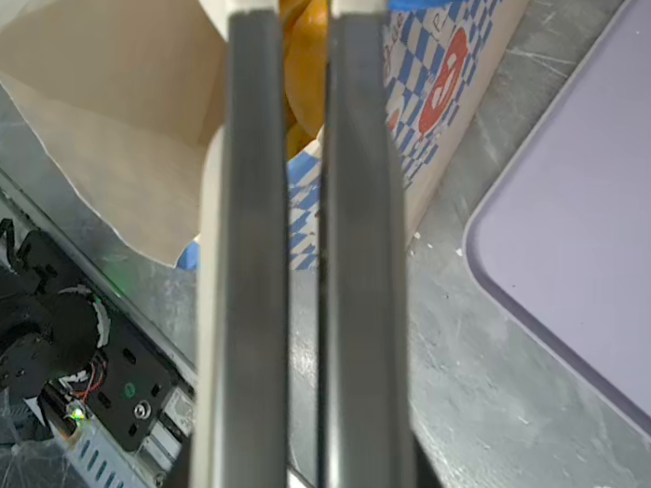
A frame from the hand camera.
farthest of the spot at pixel (x=169, y=427) and the spot at pixel (x=500, y=413) ... the spot at pixel (x=169, y=427)
distance from the spot at pixel (x=370, y=83) to the spot at pixel (x=588, y=436) ... 39.9 cm
proximity winner the spot at pixel (x=61, y=388) vs the spot at pixel (x=370, y=83) ... the spot at pixel (x=370, y=83)
camera range to the spot at pixel (x=5, y=195) ... 60.5 cm
less depth (the spot at pixel (x=157, y=457) vs the spot at pixel (x=588, y=436)) ... the spot at pixel (x=588, y=436)
